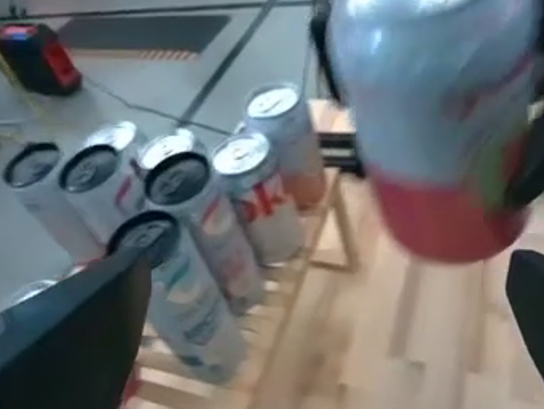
Where in the image can you see a can? It may not be in the frame, in which case answer "NOT_FOUND". Answer: x=447, y=80
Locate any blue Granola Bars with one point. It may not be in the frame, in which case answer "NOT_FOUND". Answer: NOT_FOUND
